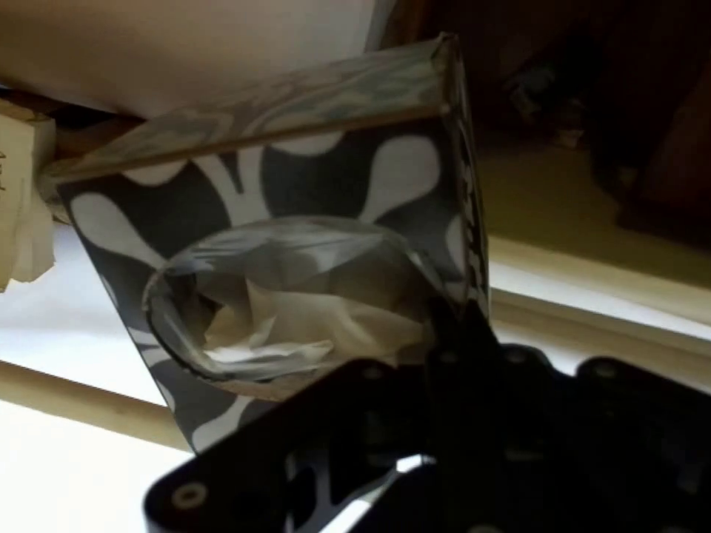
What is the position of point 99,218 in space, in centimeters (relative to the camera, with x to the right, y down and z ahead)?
(-7.5, -1.4, 16.0)

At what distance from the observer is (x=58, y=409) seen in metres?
0.33

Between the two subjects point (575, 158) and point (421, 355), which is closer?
point (421, 355)

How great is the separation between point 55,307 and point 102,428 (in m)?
0.12

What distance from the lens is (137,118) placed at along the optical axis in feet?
1.76

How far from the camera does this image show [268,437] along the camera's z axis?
9.9 centimetres

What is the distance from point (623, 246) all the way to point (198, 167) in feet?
2.09

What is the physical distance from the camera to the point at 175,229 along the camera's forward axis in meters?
0.16

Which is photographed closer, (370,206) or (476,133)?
(370,206)

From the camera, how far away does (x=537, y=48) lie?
3.734 ft

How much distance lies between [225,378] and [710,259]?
0.71 metres

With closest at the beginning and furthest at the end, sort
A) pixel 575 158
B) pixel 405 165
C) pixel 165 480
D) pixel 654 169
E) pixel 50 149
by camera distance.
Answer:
pixel 165 480, pixel 405 165, pixel 50 149, pixel 654 169, pixel 575 158

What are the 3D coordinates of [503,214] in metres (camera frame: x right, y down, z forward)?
(0.188, -0.066, 0.691)

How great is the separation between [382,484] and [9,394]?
0.30 meters

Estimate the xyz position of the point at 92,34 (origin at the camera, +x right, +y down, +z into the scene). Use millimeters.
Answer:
(-223, -197, 462)

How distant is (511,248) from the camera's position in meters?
0.58

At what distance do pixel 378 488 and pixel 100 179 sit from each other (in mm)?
113

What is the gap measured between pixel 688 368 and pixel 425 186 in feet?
1.42

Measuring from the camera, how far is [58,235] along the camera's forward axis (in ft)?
1.50

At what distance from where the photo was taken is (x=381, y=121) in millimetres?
138

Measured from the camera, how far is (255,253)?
16.0 centimetres

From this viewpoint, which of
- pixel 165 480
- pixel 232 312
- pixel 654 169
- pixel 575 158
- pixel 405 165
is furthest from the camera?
pixel 575 158
